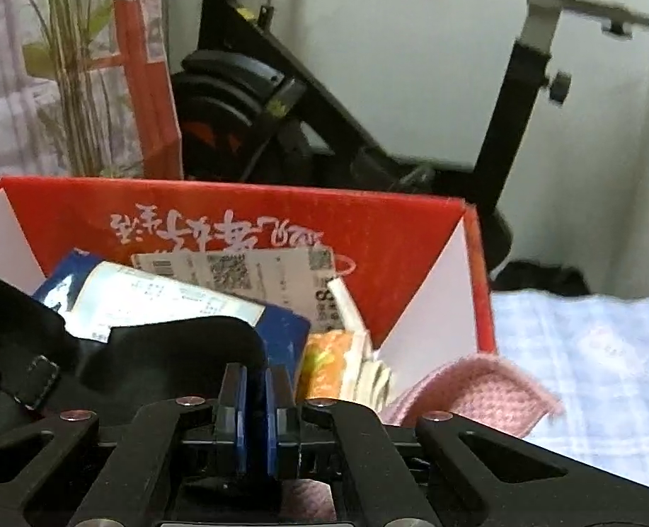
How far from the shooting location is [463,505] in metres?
0.070

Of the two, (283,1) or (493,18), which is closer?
(493,18)

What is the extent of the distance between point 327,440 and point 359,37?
1.160 m

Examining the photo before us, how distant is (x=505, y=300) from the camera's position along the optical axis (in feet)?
1.385

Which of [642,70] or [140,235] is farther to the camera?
[642,70]

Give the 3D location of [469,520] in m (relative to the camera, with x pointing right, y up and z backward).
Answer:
(0.021, -0.036, -0.066)

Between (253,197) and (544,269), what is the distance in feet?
3.368

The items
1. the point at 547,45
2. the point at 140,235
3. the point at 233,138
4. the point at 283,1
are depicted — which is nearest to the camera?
the point at 140,235

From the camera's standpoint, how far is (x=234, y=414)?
97mm

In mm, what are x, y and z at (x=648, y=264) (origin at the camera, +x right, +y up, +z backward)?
(580, -5, -815)

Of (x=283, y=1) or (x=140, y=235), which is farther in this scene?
(x=283, y=1)

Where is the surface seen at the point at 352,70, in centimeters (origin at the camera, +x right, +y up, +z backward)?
(7.2, 44.0, -116.0)

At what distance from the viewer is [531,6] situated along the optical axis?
70.2 centimetres

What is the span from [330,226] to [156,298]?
0.331 feet

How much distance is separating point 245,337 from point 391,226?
0.465ft

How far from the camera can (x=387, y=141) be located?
1.207 metres

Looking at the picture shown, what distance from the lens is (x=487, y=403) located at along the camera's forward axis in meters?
0.156

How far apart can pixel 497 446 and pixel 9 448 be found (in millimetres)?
80

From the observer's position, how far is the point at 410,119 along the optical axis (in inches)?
45.67

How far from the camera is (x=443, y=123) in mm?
1134

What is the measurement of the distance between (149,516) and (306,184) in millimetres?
1003

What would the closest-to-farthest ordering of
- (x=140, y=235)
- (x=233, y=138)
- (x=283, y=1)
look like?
(x=140, y=235) < (x=233, y=138) < (x=283, y=1)

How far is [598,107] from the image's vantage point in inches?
38.07
